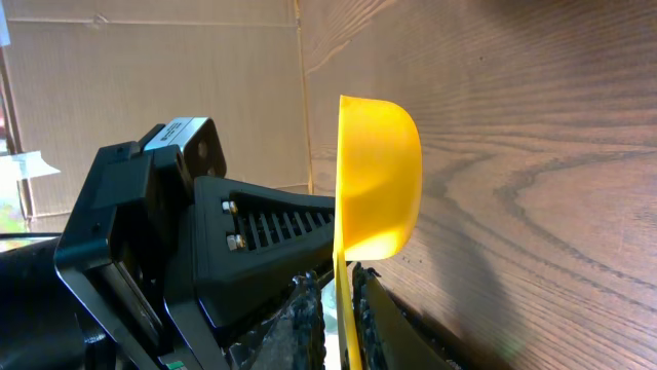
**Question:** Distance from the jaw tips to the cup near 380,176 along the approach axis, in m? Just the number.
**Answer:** 0.024

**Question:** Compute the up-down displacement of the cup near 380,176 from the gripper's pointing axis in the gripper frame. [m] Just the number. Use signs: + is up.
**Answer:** 0.030

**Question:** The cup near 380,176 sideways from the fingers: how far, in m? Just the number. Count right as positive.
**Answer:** 0.017

